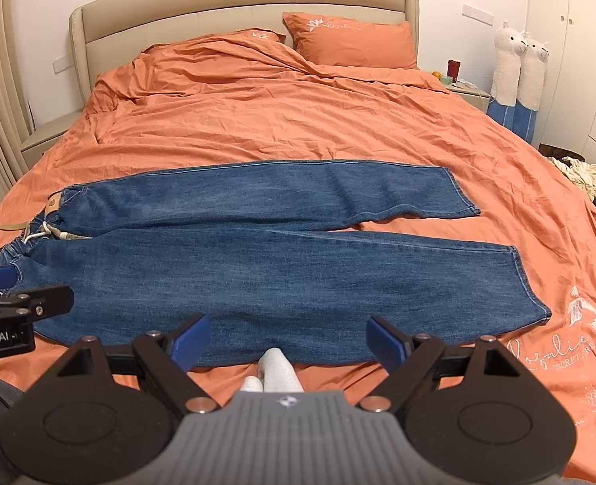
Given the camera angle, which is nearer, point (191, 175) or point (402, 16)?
point (191, 175)

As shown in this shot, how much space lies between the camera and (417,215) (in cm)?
50.1

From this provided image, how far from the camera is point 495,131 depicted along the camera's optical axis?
0.770 meters

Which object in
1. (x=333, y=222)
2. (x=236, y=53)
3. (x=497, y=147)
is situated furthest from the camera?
(x=236, y=53)

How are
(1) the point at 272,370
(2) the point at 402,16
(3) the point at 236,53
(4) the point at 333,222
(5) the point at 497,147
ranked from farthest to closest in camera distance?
(2) the point at 402,16, (3) the point at 236,53, (5) the point at 497,147, (4) the point at 333,222, (1) the point at 272,370

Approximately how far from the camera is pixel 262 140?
0.652m

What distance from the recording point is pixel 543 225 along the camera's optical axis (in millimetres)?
453

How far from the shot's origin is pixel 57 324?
0.312m

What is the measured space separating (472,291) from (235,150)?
0.548 meters

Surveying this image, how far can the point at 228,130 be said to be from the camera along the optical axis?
0.719m

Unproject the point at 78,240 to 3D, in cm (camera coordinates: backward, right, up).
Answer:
(-40.9, -38.0, 0.7)

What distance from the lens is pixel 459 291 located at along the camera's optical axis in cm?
36.6

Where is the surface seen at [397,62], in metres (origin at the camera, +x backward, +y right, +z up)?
(-1.167, 0.476, 0.864)

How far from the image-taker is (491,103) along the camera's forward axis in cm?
142.8

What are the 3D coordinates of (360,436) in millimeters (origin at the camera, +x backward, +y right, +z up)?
(-46, 12, -36)

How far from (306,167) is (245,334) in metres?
0.384

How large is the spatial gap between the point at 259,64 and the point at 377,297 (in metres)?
1.050

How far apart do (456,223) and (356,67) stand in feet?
3.146

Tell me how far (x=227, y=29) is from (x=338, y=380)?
151.1cm

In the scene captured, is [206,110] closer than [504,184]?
No

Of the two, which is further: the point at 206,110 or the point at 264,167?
the point at 206,110

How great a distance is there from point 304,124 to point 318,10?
3.265 ft

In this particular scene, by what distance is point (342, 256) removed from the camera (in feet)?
1.387
